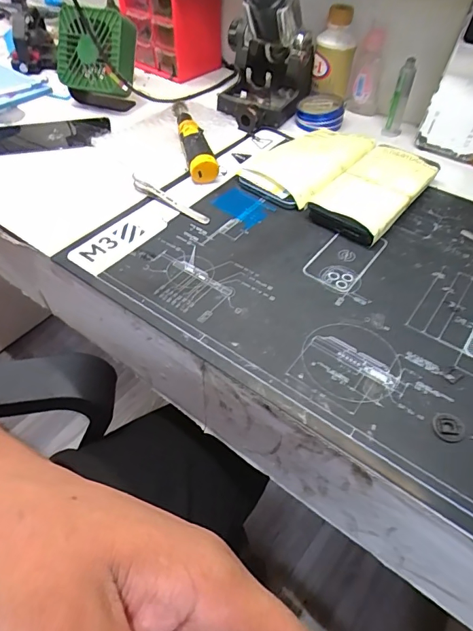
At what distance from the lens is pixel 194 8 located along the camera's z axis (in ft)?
1.781

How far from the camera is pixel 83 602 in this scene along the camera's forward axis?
0.114m

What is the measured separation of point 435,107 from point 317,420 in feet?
1.388

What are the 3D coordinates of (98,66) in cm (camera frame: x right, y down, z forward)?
(-17.0, -30.7, 52.4)

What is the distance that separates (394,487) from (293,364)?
0.103 metres

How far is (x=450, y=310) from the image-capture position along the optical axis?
1.158 ft

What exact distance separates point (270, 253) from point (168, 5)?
43.6 cm

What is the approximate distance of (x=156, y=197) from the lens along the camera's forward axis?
17.56 inches

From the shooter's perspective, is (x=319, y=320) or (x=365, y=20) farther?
(x=365, y=20)

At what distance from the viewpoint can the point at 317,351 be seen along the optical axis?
0.324 meters

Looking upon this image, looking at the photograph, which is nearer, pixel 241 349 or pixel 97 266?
pixel 241 349

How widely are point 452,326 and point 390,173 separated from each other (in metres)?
0.192

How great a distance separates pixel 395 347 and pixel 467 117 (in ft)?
1.079

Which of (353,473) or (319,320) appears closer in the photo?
(353,473)

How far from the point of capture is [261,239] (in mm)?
414

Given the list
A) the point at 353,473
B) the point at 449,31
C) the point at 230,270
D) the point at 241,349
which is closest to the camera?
the point at 353,473

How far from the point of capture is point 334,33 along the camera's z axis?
50.3 centimetres

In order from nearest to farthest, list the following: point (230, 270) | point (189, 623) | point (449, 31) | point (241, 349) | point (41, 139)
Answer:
point (189, 623) → point (241, 349) → point (230, 270) → point (449, 31) → point (41, 139)

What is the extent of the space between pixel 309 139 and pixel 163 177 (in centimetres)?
18.3

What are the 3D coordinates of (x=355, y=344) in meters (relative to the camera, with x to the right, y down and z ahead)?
(0.092, 0.022, 0.330)

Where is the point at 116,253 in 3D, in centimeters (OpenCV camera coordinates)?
(-11.2, -5.8, 39.6)

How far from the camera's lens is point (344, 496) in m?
0.306

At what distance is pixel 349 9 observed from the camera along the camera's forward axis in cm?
53.0
